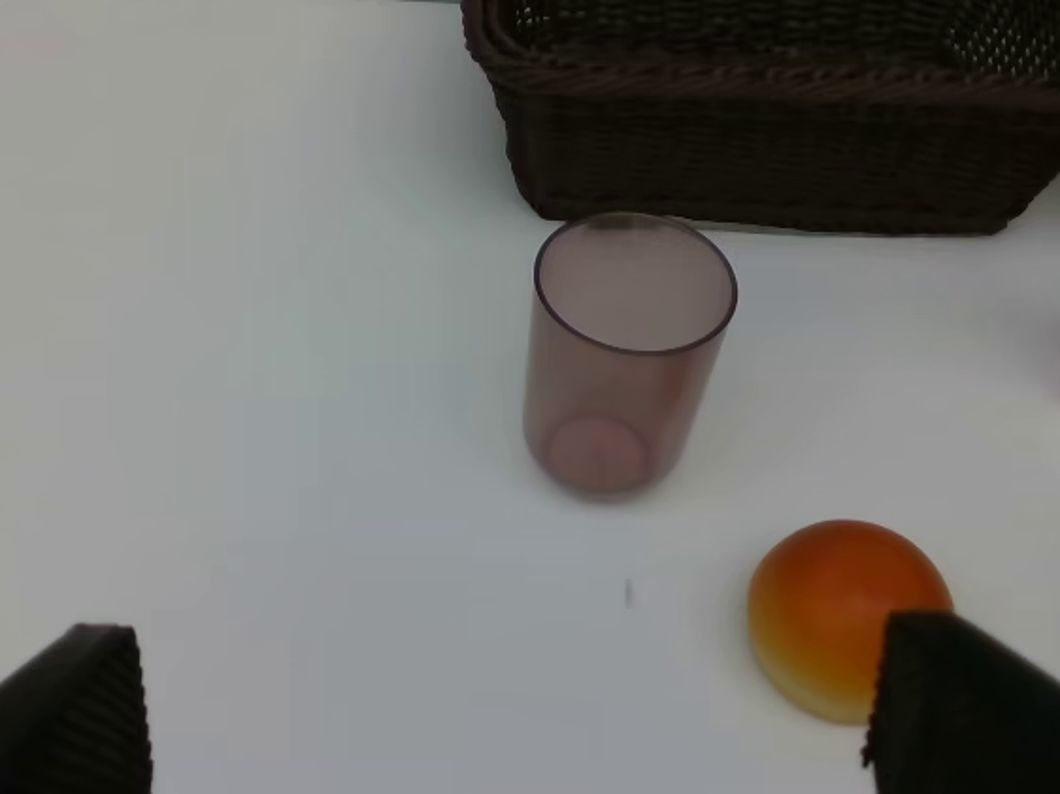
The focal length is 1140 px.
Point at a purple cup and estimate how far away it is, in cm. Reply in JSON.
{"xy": [623, 355], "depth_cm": 37.9}
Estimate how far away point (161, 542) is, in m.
0.437
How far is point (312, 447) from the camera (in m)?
0.469
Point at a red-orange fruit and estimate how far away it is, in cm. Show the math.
Location: (845, 615)
Edges: (777, 689), (895, 534)
Span in pixels = sqrt((895 - 777)^2 + (689 - 534)^2) = 195 px
Actual span ≈ 6.8 cm
Depth = focal length * actual span / span in pixels = 1140 * 6.8 / 195 = 39.8 cm
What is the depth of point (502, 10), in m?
0.555
